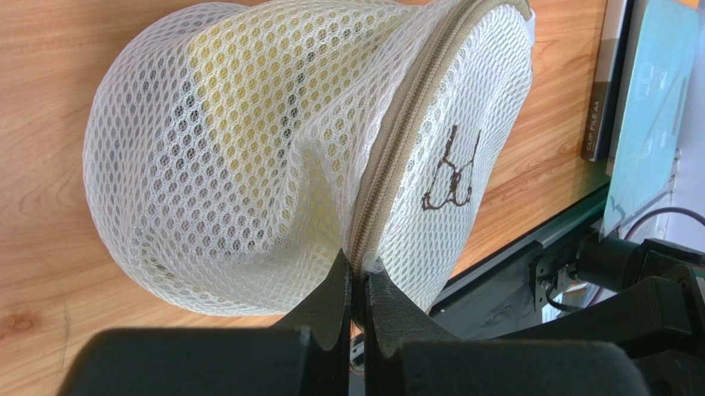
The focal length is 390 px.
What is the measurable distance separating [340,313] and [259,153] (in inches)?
3.01

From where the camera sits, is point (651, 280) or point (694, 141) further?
point (694, 141)

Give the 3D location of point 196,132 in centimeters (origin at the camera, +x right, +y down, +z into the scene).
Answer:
(-5.5, -2.3, 13.8)

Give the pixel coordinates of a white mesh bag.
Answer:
(244,150)

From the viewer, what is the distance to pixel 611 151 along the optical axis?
428mm

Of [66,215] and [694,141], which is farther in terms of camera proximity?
[694,141]

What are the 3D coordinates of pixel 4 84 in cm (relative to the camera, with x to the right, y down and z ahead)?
(-14.1, -4.6, 15.9)

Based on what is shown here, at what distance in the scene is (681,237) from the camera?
624 mm

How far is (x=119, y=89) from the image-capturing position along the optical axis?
145 mm

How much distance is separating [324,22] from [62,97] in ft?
0.403

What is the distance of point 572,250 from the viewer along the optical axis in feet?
1.488

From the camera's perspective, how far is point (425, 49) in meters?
0.113

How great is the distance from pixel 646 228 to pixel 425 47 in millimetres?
650

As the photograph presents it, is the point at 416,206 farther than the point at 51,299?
No

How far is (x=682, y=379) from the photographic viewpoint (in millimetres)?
117

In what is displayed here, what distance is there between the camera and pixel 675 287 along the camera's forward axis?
13.9 cm

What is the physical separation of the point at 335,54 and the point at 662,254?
41.6 centimetres

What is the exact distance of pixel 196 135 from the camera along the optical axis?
13.8cm
